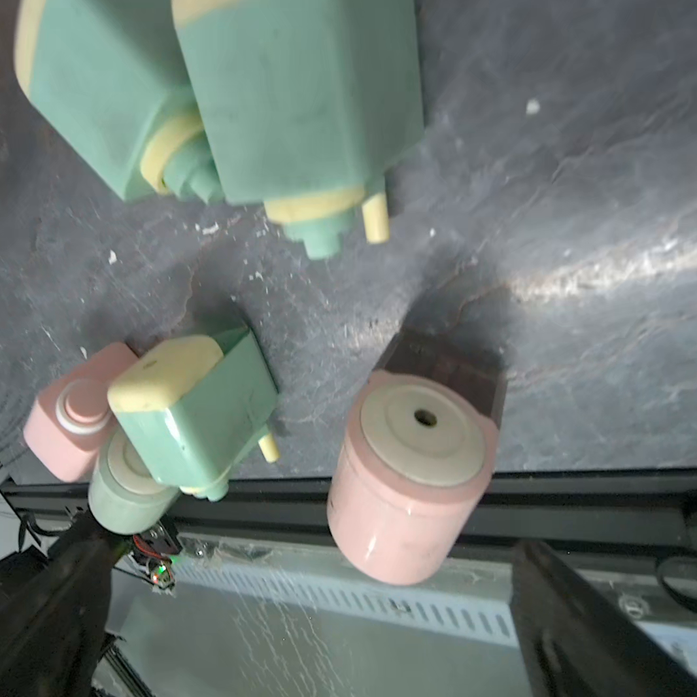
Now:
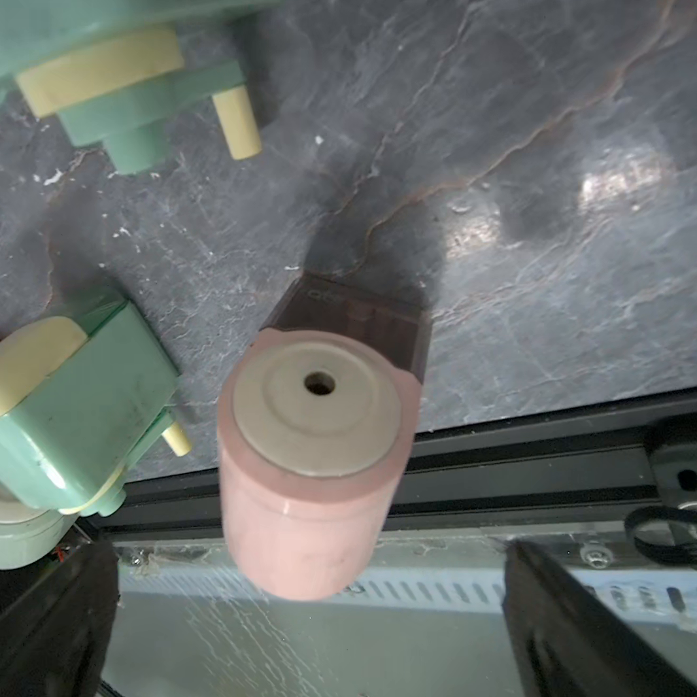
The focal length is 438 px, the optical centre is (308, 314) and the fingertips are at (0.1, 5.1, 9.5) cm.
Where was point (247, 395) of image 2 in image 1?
[372, 416]
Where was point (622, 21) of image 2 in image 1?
[679, 186]
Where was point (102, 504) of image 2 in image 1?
[213, 490]
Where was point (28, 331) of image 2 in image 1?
[181, 344]
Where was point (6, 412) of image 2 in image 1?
[170, 405]
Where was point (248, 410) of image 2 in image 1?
[373, 427]
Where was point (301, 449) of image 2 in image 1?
[411, 462]
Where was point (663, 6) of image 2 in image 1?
out of view
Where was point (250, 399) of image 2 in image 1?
[374, 420]
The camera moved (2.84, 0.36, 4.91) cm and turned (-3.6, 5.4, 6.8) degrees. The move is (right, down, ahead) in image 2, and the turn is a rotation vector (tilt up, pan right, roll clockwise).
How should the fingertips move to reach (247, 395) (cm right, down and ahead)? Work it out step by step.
In image 1: (372, 416)
Lens distortion: small
Without the rotation = (372, 416) rotated by (3.6, -5.4, -6.8) degrees = (340, 381)
Disparity in x = 340 - 247 = 93 px
Pixels from centre = 340 - 308 = 32 px
Depth = (focal length * move right - pixels from centre * move ahead) / disparity = (438 * 2.84 - 32 * 4.91) / 93 = (1243.92 - 157.12) / 93 = 1086.8 / 93 = 11.7 cm
Right of the camera = (x - centre x) * depth / focal length = (247 - 308) * 11.7 / 438 = -1.6 cm
Down from the camera = (y - centre y) * depth / focal length = (395 - 314) * 11.7 / 438 = 2.2 cm
From the fingertips = (right, down, depth) - fingertips = (-1.6, 2.2, 11.7) - (0.1, 5.1, 9.5) = (-1.7, -2.9, 2.2) cm
Would closing now pinch that exact spot? no
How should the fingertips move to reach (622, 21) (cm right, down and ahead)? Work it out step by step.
In image 1: (679, 186)
Lens distortion: small
Without the rotation = (679, 186) rotated by (3.6, -5.4, -6.8) degrees = (603, 127)
Disparity in y = 127 - 21 = 106 px
Pixels from centre = 127 - 314 = -187 px
Depth = (focal length * move down - pixels from centre * move ahead) / disparity = (438 * 0.36 - (-187) * 4.91) / 106 = (157.68 - (-918.17)) / 106 = 1075.85 / 106 = 10.1 cm
Right of the camera ~ 7.3 cm
Down from the camera ~ -6.3 cm
From the fingertips = (right, down, depth) - fingertips = (7.3, -6.3, 10.1) - (0.1, 5.1, 9.5) = (7.2, -11.4, 0.6) cm
Would closing now pinch that exact spot? no
